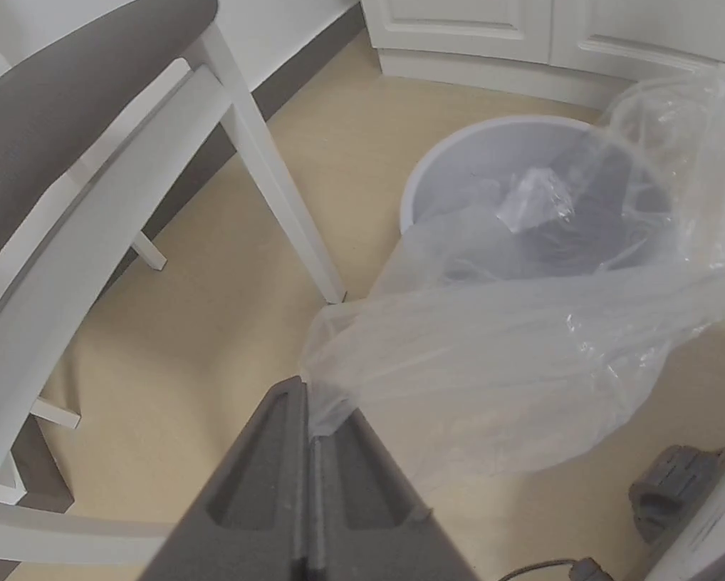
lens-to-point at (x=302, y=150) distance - 74 cm
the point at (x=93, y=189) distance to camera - 16 cm
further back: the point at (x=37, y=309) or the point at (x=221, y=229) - the point at (x=221, y=229)
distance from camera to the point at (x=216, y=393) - 51 cm
